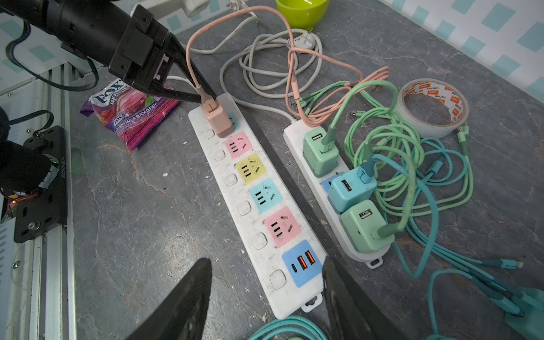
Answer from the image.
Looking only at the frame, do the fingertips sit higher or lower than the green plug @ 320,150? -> The fingertips are lower in the frame.
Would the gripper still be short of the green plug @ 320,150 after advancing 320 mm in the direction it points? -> No
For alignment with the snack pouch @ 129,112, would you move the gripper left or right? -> The snack pouch @ 129,112? left.
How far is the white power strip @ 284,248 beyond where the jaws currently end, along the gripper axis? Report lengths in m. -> Approx. 0.093 m.
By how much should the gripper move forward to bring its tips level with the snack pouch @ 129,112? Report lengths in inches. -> 10.6 in ahead.
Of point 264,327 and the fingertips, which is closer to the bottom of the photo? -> Point 264,327 is nearer the bottom of the photo than the fingertips.
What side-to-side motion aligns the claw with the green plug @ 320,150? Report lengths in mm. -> Roughly 57 mm to the right for the green plug @ 320,150.
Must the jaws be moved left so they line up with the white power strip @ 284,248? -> No
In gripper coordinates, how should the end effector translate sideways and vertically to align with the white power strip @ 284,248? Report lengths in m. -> To center the white power strip @ 284,248 on the tool axis, the gripper moves 0.018 m to the right and 0.090 m down.
